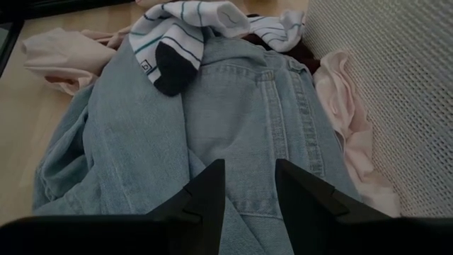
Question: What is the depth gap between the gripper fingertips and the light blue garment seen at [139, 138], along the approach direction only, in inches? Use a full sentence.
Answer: The along-axis distance from the fingertips to the light blue garment seen at [139, 138] works out to 3.6in.

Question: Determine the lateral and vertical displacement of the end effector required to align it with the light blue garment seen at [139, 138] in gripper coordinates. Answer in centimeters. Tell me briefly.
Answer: Go 8.9cm left and 2.4cm down.

